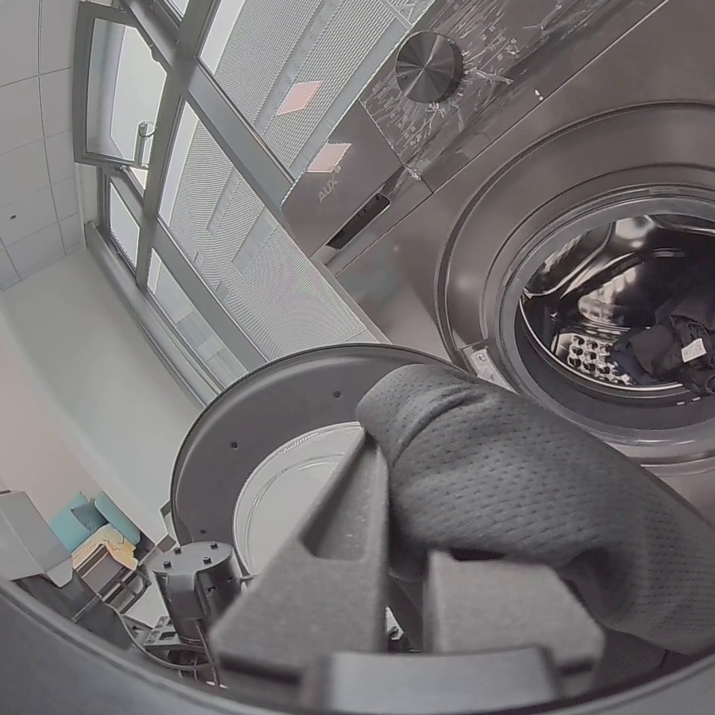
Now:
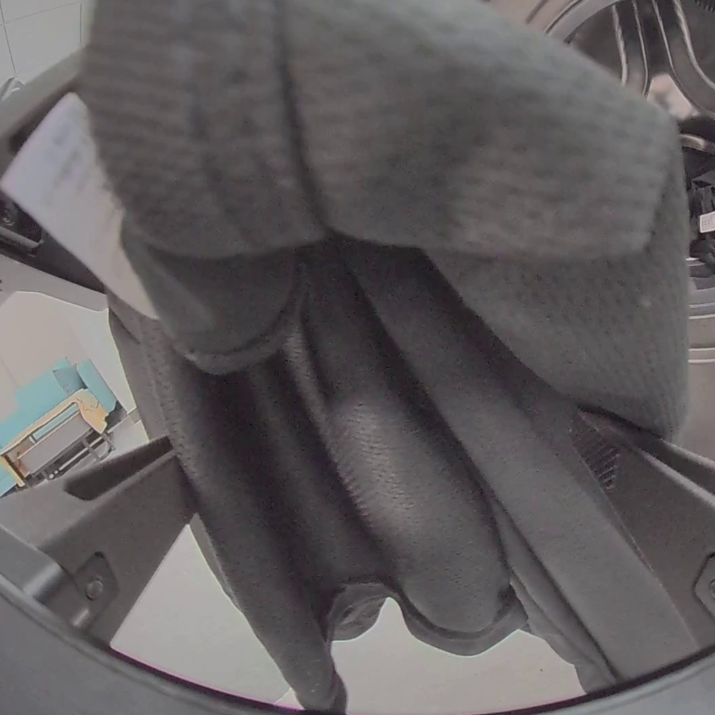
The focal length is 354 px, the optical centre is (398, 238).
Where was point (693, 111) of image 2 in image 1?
[658, 225]
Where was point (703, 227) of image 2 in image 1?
[686, 358]
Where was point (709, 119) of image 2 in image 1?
[674, 229]
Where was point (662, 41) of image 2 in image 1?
hidden
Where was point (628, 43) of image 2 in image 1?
hidden
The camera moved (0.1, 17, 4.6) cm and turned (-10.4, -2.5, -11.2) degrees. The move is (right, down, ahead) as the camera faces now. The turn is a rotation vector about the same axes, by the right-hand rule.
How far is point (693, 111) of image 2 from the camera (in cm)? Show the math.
Same point in image 1: (658, 225)
Lens distortion: too large to triangulate
Estimated depth ≈ 42.1 cm
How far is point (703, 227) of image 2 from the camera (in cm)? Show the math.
Same point in image 1: (686, 358)
Lens distortion: too large to triangulate
Estimated depth ≈ 33.0 cm
